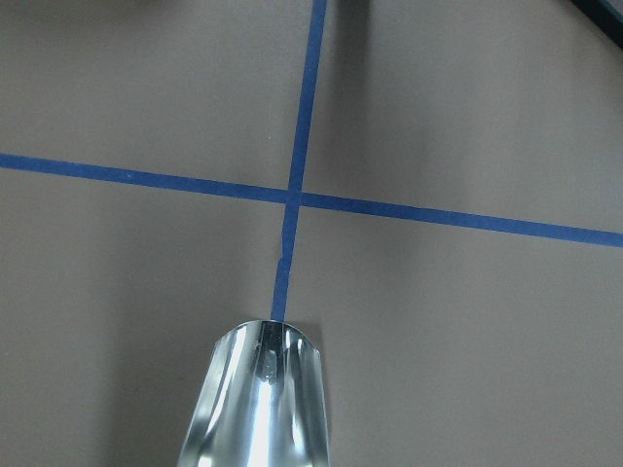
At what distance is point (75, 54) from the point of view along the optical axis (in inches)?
12.78

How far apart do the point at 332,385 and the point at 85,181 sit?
0.231 metres

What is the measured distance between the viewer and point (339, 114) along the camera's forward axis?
0.330 metres

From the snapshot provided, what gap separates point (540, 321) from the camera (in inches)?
13.05

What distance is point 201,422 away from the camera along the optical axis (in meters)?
0.298

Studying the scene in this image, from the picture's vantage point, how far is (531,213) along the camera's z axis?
1.093 ft

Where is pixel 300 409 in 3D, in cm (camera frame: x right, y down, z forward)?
(-0.8, 12.0, 30.5)

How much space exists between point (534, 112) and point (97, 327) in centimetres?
35.6

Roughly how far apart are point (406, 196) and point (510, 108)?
10.2cm

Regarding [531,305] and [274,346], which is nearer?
[274,346]

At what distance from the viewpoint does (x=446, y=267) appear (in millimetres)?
330

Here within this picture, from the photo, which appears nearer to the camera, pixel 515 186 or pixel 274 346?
pixel 274 346

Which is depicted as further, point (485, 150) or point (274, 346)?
point (485, 150)

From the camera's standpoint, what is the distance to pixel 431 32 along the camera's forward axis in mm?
334

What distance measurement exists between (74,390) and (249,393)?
0.129m

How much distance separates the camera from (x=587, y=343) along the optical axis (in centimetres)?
33.2

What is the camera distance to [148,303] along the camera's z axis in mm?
323

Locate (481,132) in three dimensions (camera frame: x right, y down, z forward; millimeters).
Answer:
(125, -73, 333)

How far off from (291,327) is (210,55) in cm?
20.5

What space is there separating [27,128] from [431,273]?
1.018ft

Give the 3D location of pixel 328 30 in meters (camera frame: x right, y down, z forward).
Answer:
(0.012, -0.148, 0.331)
